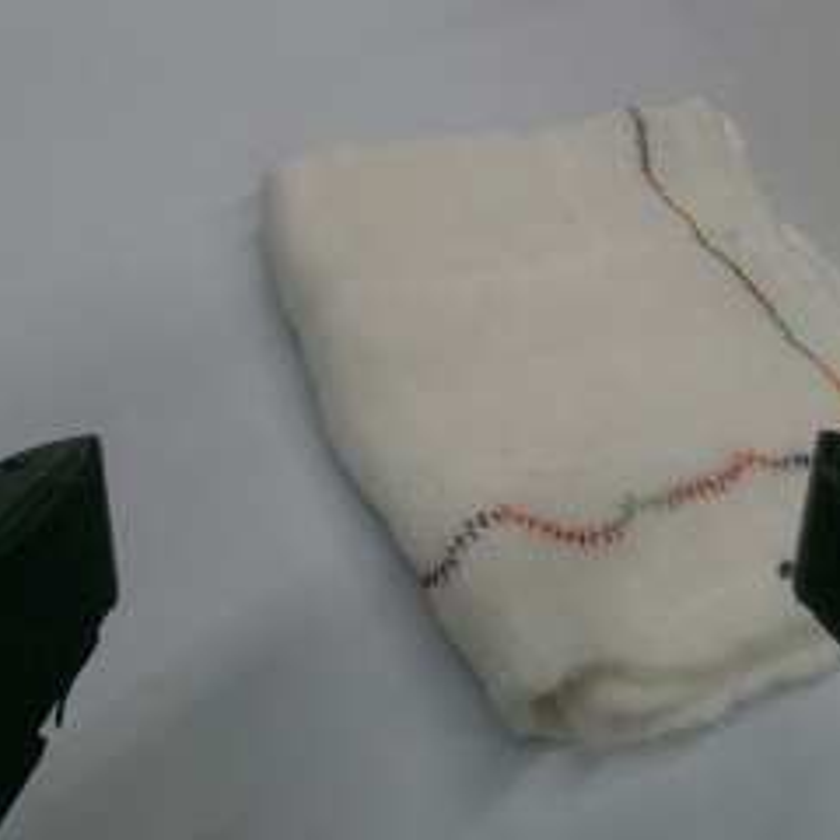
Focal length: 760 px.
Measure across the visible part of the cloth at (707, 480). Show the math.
Physical span ≈ 14.5 cm
Endpoints: (483, 133), (829, 668)
Span in pixels = √((829 - 483)² + (668 - 133)²) = 637 px
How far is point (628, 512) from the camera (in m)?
0.139
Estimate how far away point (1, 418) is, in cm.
15.5
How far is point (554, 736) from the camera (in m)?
0.127
